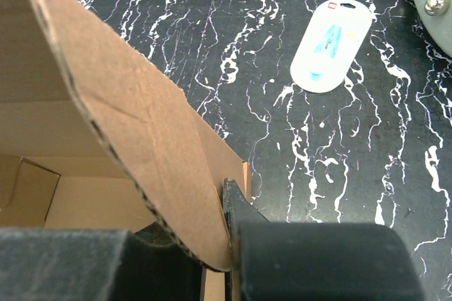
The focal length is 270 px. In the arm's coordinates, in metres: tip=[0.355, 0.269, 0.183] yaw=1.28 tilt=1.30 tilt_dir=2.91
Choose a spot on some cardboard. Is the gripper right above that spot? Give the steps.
Cardboard: at (118, 128)
Where the gripper would land: (216, 185)
Error right in the image ≈ 0.002 m
Error up in the image ≈ -0.018 m (measured parallel to the ground, though from here the point appears above the landing spot)
Image right, in the arm's axes = (cos(yaw), sin(yaw)) = (cos(1.28), sin(1.28)) = (0.287, 0.958)
Image up, in the arm's axes = (-sin(yaw), cos(yaw)) = (-0.958, 0.287)
Move = error right × image right + error up × image up = 0.002 × (0.287, 0.958) + (-0.018) × (-0.958, 0.287) = (0.018, -0.003) m
Target = tip + move = (0.355, 0.269) + (0.018, -0.003) = (0.373, 0.266) m
Distance to move = √(0.018² + (-0.003)²) = 0.018 m
Lined up (within 0.02 m)? 0.018 < 0.02, so yes
